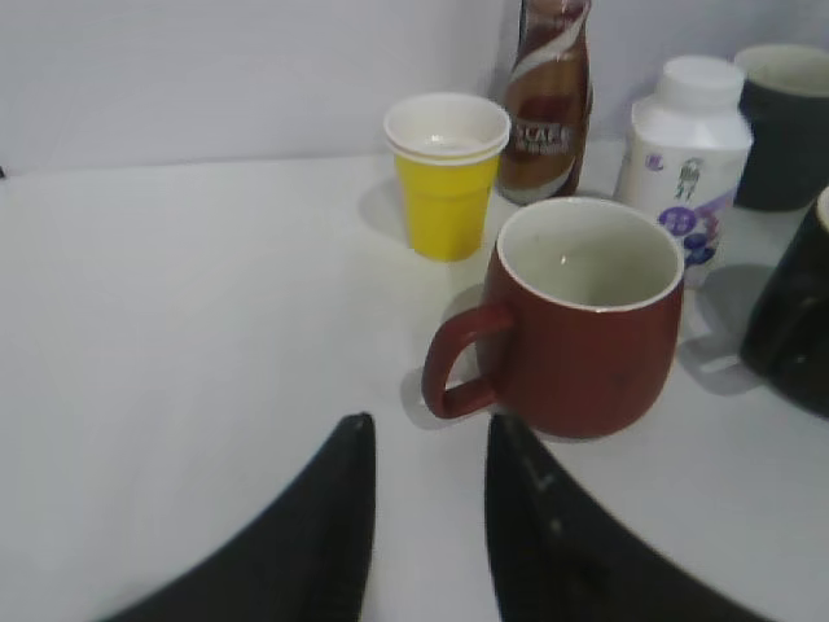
If you listed the objects in the order a Hebrew reader scans a line, which comes last, the small white bottle near 683,156 or the yellow paper cup?
[1] the small white bottle
[2] the yellow paper cup
[2]
Taking horizontal pixel position as a number rising toward the right, does the yellow paper cup score lower than the small white bottle near 683,156?
[1] no
[2] yes
[2]
Suppose the picture were reflected as in a mirror. Where would the gripper sit relative to the brown drink bottle near 547,97, left or right?
[1] right
[2] left
[1]
Of the two sideways gaps around the brown drink bottle near 547,97, is the gap to the left border the smaller one?
[1] no
[2] yes
[1]
